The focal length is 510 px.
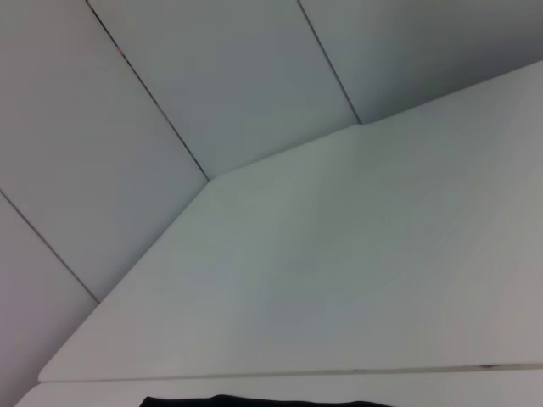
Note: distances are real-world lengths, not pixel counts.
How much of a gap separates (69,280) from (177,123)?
409mm

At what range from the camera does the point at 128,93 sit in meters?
1.082

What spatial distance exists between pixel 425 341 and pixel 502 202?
7.55 inches

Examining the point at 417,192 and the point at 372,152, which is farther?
the point at 372,152

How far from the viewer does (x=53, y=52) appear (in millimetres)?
973

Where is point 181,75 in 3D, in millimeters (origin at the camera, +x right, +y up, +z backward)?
(-196, 270, -1070)

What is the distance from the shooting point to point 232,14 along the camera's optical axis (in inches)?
37.71

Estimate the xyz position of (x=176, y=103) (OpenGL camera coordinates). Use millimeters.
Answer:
(-215, 219, -1113)

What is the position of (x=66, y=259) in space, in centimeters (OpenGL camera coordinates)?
(-37.9, -9.9, -93.5)

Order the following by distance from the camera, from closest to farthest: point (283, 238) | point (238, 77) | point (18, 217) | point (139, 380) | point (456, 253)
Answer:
point (456, 253), point (139, 380), point (283, 238), point (18, 217), point (238, 77)

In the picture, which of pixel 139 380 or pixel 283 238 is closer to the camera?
pixel 139 380

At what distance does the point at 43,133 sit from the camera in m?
0.936

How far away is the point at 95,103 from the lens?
3.356ft

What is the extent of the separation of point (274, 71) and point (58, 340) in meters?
0.627

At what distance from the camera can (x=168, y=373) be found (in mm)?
617

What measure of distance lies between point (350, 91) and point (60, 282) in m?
0.631

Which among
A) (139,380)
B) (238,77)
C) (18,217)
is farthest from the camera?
(238,77)

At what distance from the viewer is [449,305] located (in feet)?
1.501

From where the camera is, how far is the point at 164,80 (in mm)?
1092

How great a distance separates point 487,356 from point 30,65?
35.00 inches

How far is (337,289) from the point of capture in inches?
22.43

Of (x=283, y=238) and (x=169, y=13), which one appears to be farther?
(x=169, y=13)

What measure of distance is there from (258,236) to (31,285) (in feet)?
1.339
